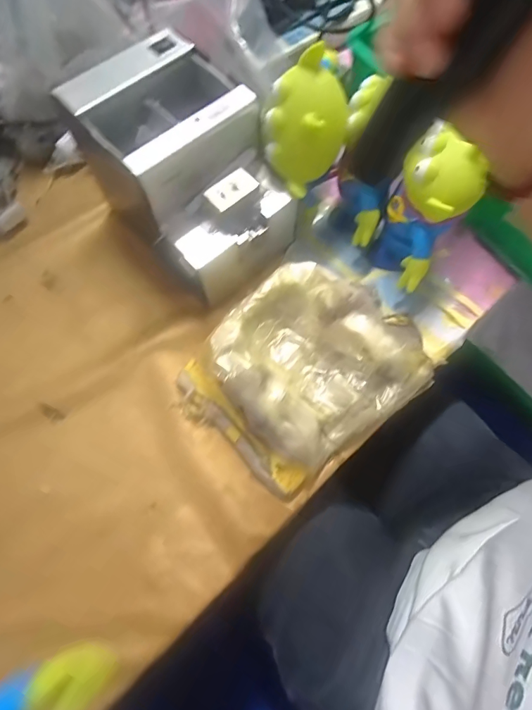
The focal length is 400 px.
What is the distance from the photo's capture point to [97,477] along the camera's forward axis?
36.5 cm

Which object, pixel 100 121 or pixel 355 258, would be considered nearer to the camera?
pixel 100 121

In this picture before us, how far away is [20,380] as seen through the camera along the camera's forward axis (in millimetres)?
399

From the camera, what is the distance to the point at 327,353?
385mm

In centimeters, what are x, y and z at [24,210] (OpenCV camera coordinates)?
(-28.4, -16.9, 47.4)

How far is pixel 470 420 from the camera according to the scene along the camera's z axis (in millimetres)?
488

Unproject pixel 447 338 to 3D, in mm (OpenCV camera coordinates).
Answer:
(183, -17, 406)

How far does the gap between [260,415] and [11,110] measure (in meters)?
0.440

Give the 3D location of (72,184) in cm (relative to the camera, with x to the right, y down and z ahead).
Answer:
(-23.0, -20.3, 48.0)

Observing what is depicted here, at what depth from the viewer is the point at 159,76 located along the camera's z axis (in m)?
0.358

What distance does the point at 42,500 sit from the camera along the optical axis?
357 mm

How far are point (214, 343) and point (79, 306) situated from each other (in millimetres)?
182

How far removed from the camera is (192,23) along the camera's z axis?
0.406 m

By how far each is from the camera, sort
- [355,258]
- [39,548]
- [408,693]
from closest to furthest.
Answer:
[408,693], [39,548], [355,258]

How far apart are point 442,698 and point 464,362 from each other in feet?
1.767

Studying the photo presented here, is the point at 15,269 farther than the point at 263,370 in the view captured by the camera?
Yes

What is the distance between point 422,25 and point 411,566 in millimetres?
391

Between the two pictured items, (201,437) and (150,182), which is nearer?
(150,182)

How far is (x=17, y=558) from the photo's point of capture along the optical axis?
0.338 m

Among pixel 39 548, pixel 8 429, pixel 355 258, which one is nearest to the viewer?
pixel 39 548

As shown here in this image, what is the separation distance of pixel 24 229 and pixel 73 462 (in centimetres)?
28.4

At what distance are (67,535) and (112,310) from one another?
0.712 ft

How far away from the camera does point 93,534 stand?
34.8cm
